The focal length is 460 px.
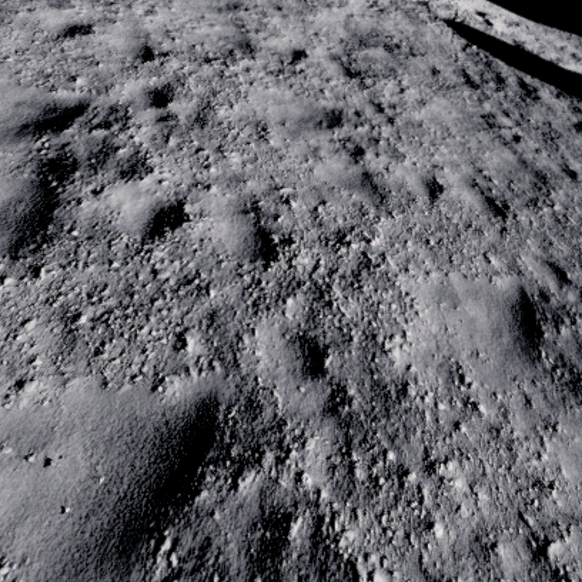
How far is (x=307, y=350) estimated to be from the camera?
4057 millimetres

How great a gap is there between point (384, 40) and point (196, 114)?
7517mm

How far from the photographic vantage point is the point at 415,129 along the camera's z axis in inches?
316

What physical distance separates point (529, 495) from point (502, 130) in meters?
7.99

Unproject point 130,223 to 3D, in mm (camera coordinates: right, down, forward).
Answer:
(-1574, -679, 4372)

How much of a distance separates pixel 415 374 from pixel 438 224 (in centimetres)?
261

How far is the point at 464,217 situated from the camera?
645 cm

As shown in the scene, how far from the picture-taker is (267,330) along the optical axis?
160 inches

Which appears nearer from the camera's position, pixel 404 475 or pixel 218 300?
pixel 404 475

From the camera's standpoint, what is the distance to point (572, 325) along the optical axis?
5.51 m

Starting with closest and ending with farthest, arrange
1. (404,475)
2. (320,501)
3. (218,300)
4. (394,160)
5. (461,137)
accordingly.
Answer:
1. (320,501)
2. (404,475)
3. (218,300)
4. (394,160)
5. (461,137)

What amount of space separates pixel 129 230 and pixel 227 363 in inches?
65.4

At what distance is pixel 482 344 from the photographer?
4815 mm

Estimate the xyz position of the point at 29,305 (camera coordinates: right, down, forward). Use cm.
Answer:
(-204, 10, 352)

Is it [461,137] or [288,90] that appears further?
[461,137]

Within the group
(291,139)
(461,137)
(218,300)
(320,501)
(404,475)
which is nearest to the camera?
(320,501)

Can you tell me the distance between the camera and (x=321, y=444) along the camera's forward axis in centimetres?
356

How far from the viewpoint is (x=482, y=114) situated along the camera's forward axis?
9.76 meters

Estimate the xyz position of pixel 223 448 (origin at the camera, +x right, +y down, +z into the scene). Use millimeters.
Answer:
(-479, 1078, 3318)

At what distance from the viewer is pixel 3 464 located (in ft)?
9.35

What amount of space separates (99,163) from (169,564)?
12.5 feet

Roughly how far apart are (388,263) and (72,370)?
3.39 meters

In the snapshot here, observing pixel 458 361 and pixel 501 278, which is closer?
pixel 458 361
